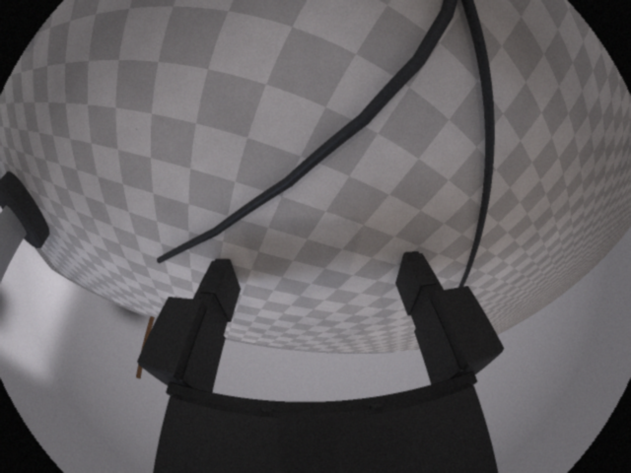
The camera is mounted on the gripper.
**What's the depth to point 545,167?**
6.5 cm

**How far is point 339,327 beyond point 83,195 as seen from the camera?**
14.1 cm

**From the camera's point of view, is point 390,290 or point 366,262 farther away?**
Point 390,290

